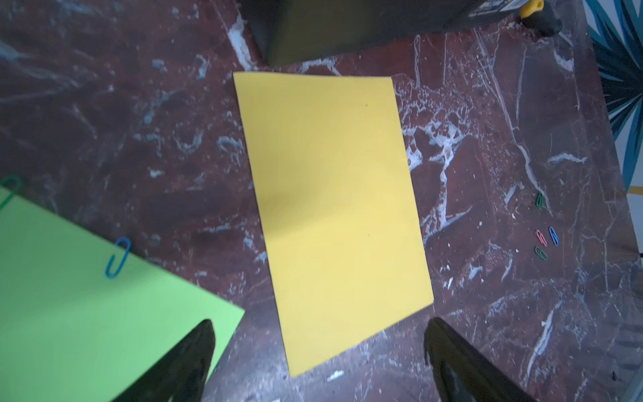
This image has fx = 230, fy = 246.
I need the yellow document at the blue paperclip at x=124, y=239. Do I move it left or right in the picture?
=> Left
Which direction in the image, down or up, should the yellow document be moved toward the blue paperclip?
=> Down
